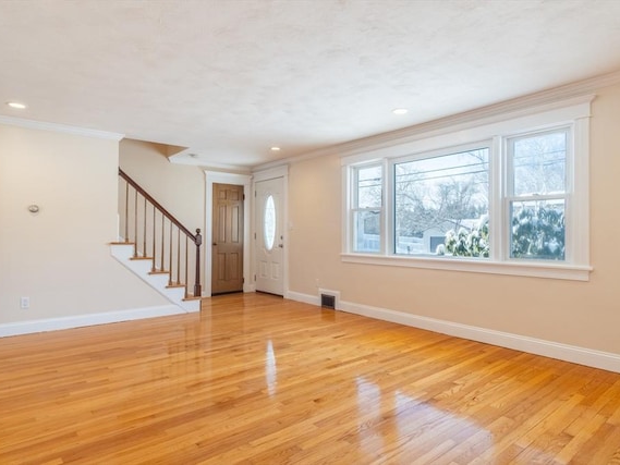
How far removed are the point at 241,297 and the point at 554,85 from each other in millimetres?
5403

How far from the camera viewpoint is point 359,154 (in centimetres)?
526

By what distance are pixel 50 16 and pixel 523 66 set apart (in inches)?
127

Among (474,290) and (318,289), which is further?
(318,289)

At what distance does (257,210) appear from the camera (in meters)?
7.30

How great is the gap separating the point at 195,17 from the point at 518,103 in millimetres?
2992

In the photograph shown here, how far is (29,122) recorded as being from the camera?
14.2 feet

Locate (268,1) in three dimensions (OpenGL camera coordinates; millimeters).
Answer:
(-226, 1267, -2083)

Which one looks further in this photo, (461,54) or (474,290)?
(474,290)

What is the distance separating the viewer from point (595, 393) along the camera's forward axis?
104 inches

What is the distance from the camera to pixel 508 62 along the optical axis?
2.81m

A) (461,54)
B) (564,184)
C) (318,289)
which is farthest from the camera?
(318,289)

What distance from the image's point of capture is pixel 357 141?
524cm

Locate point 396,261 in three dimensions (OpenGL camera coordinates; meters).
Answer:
(1.10, -0.37, -4.80)

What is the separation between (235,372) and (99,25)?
2.61 m

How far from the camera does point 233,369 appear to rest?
10.4 ft

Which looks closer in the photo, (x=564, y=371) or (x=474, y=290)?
(x=564, y=371)

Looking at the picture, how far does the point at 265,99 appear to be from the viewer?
3.60m

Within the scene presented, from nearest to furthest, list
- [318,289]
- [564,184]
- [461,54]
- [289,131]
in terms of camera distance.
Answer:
[461,54], [564,184], [289,131], [318,289]

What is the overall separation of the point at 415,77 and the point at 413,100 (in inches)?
21.7

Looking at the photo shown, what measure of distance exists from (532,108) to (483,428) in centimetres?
288

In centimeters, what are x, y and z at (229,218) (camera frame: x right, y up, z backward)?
(-152, 27, -718)

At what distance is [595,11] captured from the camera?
2154 mm
